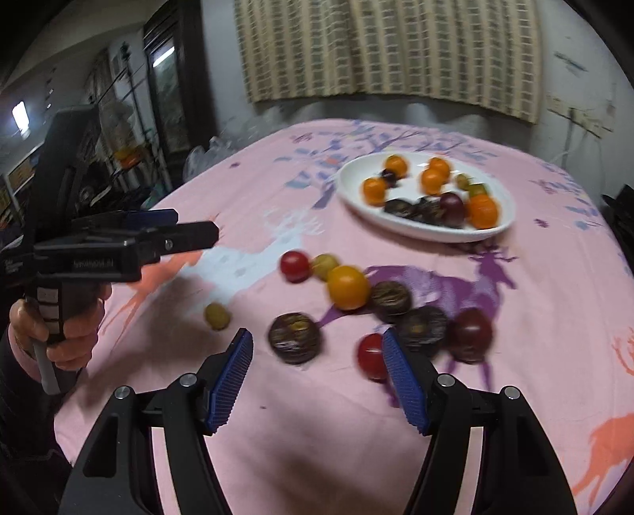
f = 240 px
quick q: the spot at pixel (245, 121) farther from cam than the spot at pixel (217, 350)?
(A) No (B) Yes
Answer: B
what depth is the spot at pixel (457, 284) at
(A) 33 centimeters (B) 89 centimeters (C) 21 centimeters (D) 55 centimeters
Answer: C
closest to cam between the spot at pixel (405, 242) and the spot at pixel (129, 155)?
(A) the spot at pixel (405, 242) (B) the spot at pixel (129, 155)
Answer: A
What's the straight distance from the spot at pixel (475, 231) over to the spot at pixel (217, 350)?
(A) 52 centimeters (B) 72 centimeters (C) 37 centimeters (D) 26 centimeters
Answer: D
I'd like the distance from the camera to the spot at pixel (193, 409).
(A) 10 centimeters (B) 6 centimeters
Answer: B
